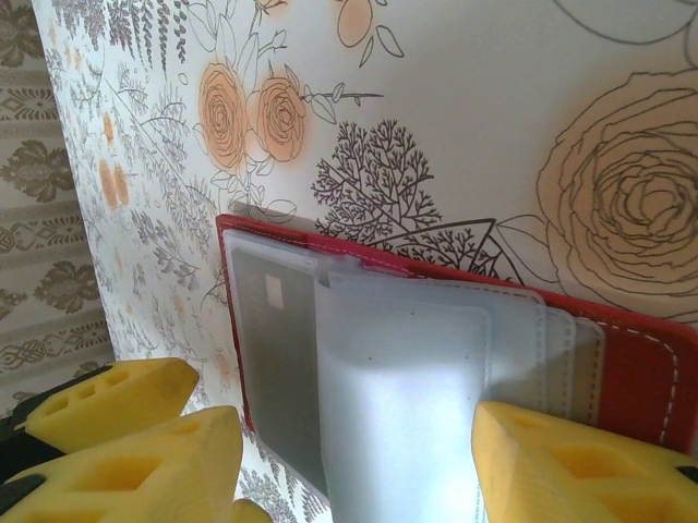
Compute the displacement from the fingertips to the red wallet at (648, 402) in the end-effector frame. Use a full sentence. Answer: I can touch the red wallet at (648, 402) with my fingertips by moving 4.9 centimetres to the right, 1.9 centimetres up and 1.5 centimetres back.
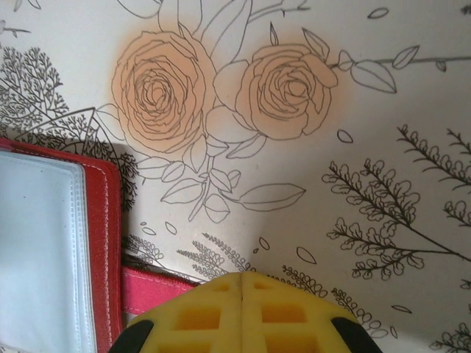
Compute the displacement from the fingertips to the card holder at (46, 308) in the end-effector frame. Use a full sentence. Answer: I can touch the card holder at (46, 308) with my fingertips by moving 8.4 centimetres to the left, 3.2 centimetres down and 1.8 centimetres forward.
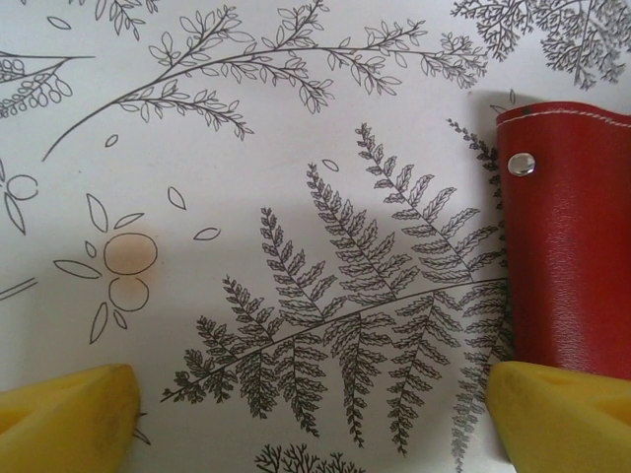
Compute the displacement from the fingertips to the red wallet at (564, 150) in the end-effector frame. Use a full sentence. Answer: I can touch the red wallet at (564, 150) with my fingertips by moving 6.3 centimetres to the right, 4.8 centimetres up and 3.2 centimetres forward.
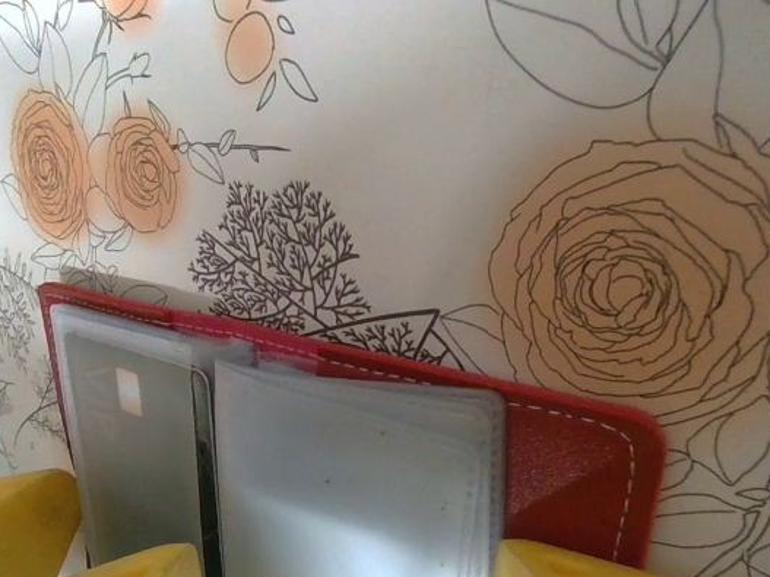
Compute the displacement from the fingertips to the red wallet at (585, 459) in the end-effector frame. Use a full sentence. Answer: I can touch the red wallet at (585, 459) with my fingertips by moving 3.5 centimetres to the right, 2.1 centimetres up and 0.0 centimetres back.
